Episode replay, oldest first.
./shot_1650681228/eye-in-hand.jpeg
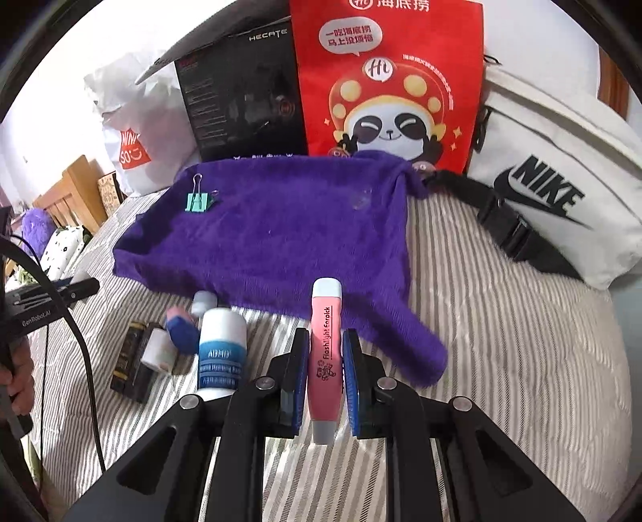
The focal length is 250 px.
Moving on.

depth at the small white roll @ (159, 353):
15.5 centimetres
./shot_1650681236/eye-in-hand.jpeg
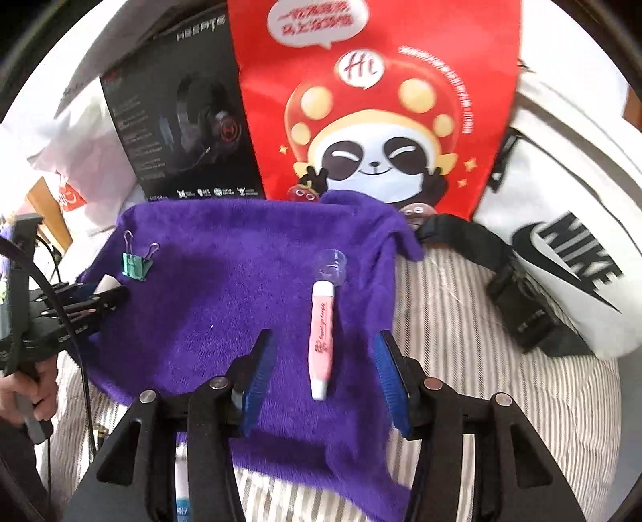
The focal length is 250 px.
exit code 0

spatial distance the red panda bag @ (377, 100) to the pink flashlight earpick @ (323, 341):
18.4 centimetres
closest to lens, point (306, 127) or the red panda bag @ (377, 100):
The red panda bag @ (377, 100)
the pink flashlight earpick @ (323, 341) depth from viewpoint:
16.2 centimetres
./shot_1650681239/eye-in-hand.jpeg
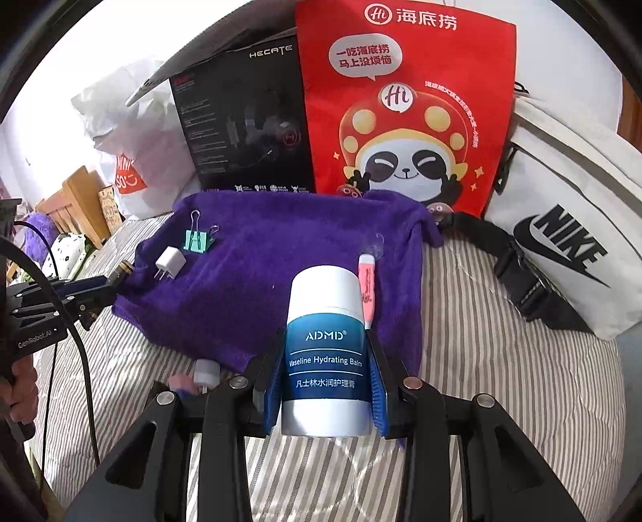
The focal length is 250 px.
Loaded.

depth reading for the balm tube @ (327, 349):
8.8 centimetres
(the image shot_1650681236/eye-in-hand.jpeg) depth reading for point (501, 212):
19.2 centimetres
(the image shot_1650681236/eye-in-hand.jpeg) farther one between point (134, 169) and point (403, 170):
Point (134, 169)
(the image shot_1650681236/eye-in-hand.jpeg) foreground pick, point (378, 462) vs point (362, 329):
Point (378, 462)
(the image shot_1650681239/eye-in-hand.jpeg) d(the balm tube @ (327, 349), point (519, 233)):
27.4 centimetres
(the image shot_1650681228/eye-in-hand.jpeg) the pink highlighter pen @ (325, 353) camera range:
11.0 centimetres
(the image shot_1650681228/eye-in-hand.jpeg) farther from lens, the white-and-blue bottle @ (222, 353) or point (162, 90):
Point (162, 90)
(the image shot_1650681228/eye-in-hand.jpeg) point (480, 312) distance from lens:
18.1 centimetres
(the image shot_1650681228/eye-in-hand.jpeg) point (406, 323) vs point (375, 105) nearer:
Point (406, 323)
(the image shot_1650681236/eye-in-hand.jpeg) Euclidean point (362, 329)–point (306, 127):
16.9 centimetres
